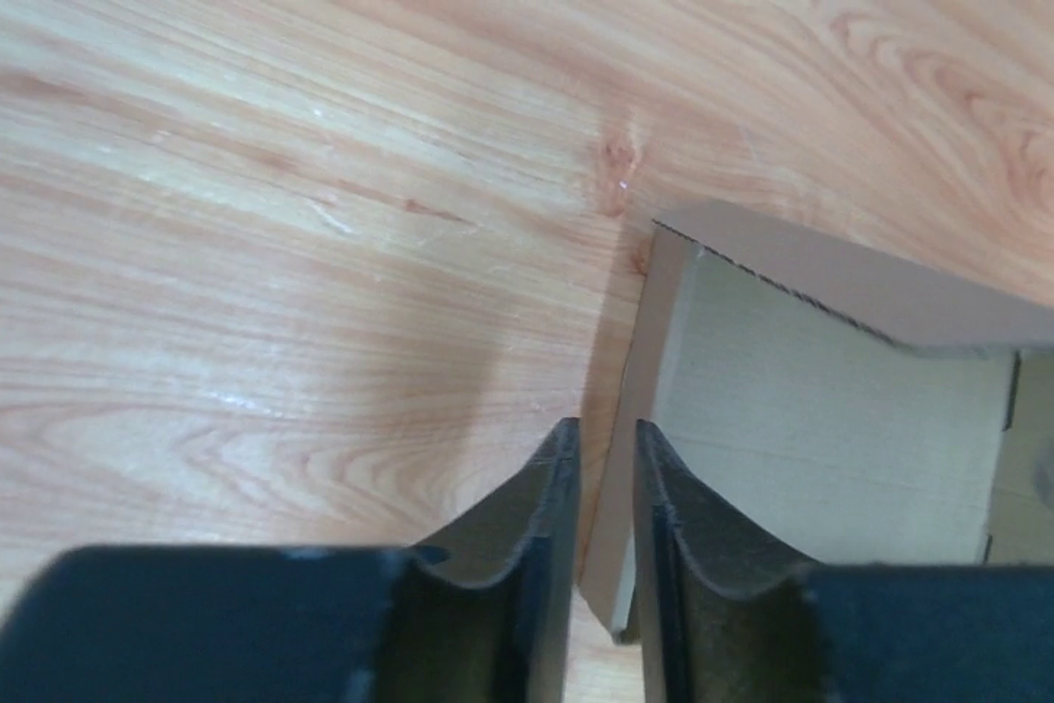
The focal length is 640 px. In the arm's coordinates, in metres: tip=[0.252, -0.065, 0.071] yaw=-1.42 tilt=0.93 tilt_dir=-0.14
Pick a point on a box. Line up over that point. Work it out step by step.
Box: pixel (857, 387)
Where the gripper would land: (535, 406)
Offset right in the image ≈ 0.136 m
Offset up in the image ≈ 0.005 m
Image right, in the arm's axes = (cos(yaw), sin(yaw)) = (cos(-1.42), sin(-1.42)) = (0.150, -0.989)
Image up, in the arm's axes = (-sin(yaw), cos(yaw)) = (0.989, 0.150)
Move = offset right · image right + offset up · image up = 0.136 · (0.150, -0.989) + 0.005 · (0.989, 0.150) = (0.025, -0.134) m
Target = tip + move = (0.252, -0.065) + (0.025, -0.134) = (0.277, -0.199) m
Distance to move = √(0.025² + (-0.134)²) = 0.136 m
Lined up before moving (within 0.02 m)? 0.136 ≥ 0.02, so no
